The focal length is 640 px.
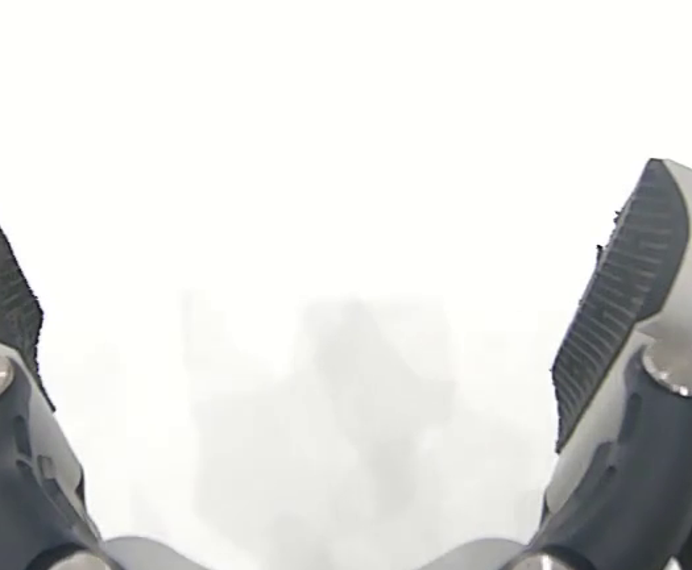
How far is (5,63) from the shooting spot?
0.270 m

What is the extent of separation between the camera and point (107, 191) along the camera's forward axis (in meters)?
0.244

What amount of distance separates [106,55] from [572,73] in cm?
19.5

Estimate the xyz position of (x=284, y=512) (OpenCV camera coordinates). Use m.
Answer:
(-0.020, 0.067, 0.206)

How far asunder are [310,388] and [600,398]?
5.35 inches

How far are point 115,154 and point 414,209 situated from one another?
121mm

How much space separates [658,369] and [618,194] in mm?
150

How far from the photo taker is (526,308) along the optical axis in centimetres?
21.2

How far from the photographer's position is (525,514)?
0.648 ft

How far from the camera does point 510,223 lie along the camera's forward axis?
21.9 cm

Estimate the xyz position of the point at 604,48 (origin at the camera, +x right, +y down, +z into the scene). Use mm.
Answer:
(97, -86, 232)

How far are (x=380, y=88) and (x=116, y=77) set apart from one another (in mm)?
114

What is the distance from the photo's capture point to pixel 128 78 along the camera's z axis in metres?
0.258

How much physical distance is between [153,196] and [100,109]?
1.97 inches

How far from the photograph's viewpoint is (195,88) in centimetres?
25.2

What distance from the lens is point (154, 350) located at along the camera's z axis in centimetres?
22.5

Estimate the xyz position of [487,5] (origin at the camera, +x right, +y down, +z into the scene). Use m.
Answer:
(0.055, -0.109, 0.244)

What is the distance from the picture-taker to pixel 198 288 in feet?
0.750
